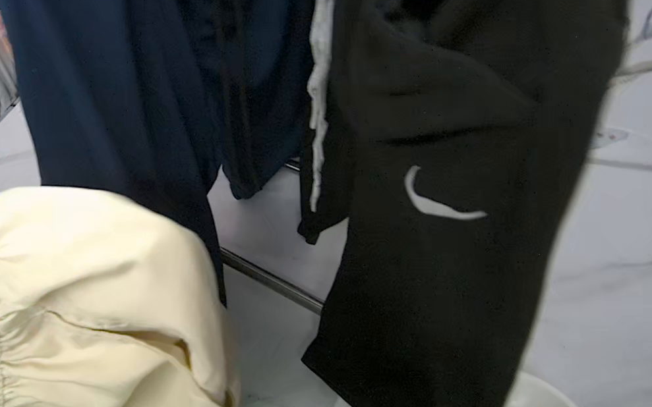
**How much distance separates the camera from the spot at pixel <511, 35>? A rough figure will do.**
16 centimetres, roughly.

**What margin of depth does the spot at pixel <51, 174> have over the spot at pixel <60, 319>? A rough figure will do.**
The spot at pixel <51, 174> is 14 centimetres farther back.

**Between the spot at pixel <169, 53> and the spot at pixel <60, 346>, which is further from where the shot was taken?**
Looks like the spot at pixel <169, 53>.

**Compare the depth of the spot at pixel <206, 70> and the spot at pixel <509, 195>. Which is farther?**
The spot at pixel <206, 70> sits farther back.

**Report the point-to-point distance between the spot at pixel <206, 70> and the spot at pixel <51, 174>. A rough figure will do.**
I'd say 17 centimetres.

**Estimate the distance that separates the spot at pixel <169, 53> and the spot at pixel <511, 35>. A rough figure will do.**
Straight line: 26 centimetres.

